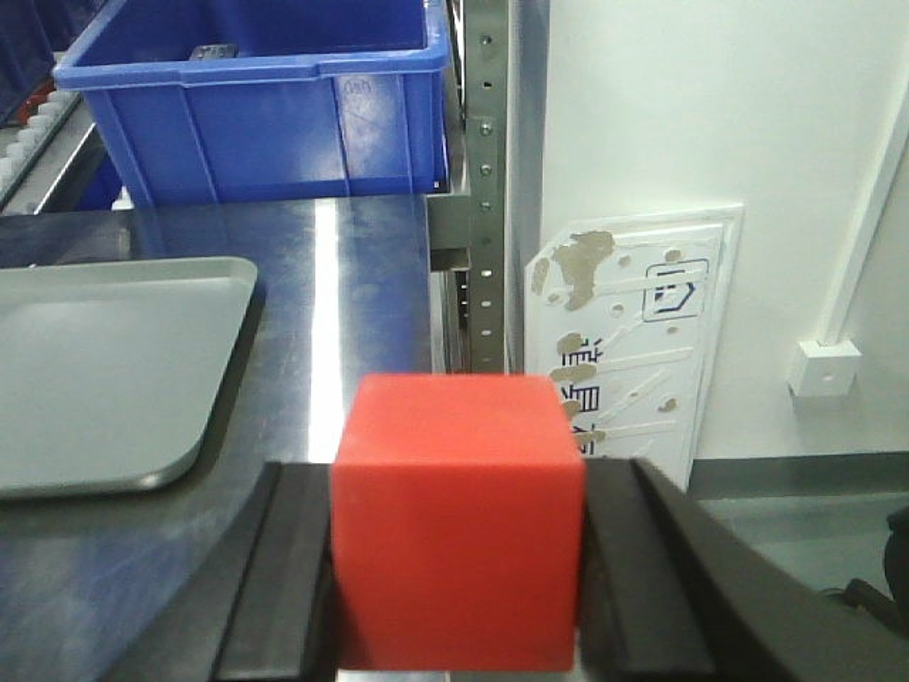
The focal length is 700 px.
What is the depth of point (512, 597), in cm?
9.8
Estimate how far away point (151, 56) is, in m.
0.801
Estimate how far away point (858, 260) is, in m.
1.038
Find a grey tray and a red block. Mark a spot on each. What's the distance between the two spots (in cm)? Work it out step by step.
Grey tray: pixel (115, 348), depth ≈ 50.1 cm
Red block: pixel (459, 469), depth ≈ 9.0 cm
Offset across the image ≈ 23.8 cm
Depth offset = 50.1 - 9.0 = 41.1 cm
Straight-line distance = √(offset across the image² + depth offset²) = √(23.8² + 41.1²) = 47.5 cm
